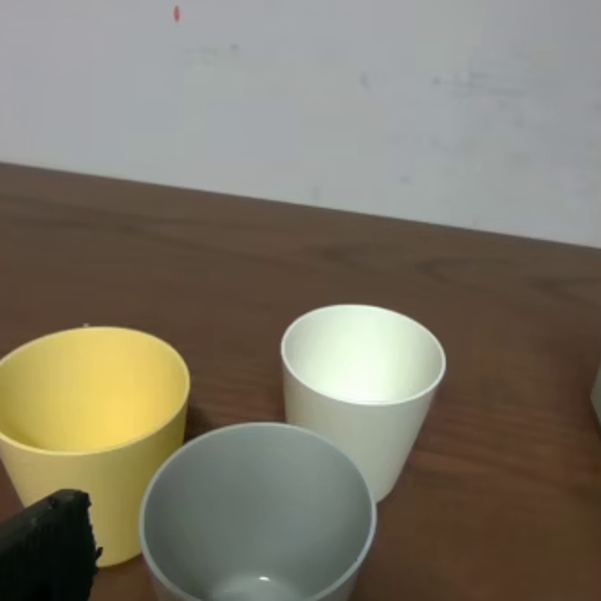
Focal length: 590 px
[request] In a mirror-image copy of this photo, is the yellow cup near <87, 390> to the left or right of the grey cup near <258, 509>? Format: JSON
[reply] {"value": "right"}
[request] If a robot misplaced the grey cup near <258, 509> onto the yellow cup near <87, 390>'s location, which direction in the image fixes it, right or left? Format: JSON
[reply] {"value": "right"}
